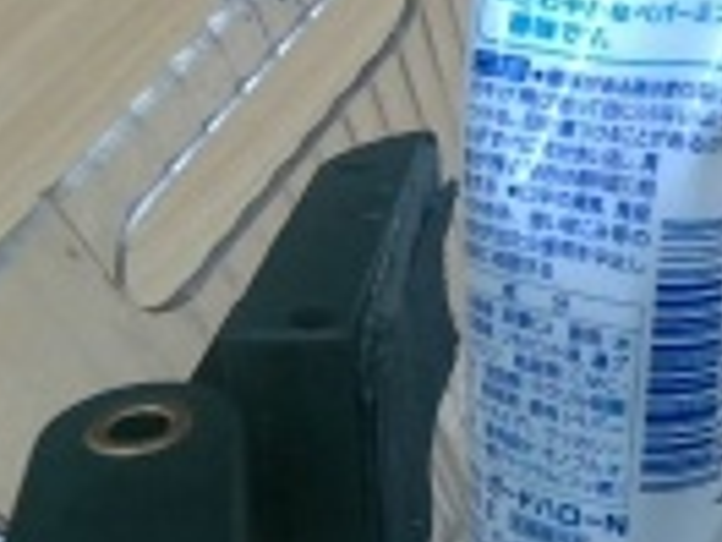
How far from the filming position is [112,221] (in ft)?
0.402

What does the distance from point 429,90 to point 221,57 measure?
0.033 metres

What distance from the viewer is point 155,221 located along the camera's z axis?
5.31 inches

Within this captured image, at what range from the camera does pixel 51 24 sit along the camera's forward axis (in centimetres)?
32.3

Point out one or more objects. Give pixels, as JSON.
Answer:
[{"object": "white tube", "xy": [664, 139]}]

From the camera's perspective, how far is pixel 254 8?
128 mm

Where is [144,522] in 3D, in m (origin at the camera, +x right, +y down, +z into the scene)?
(-0.011, 0.014, 0.068)

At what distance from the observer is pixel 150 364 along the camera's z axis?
0.132 meters

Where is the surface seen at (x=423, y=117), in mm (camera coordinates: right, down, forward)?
(8, -19, 151)

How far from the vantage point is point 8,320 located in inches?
4.47

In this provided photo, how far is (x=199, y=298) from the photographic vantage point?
13.6 centimetres

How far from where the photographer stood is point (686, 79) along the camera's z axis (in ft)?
0.281
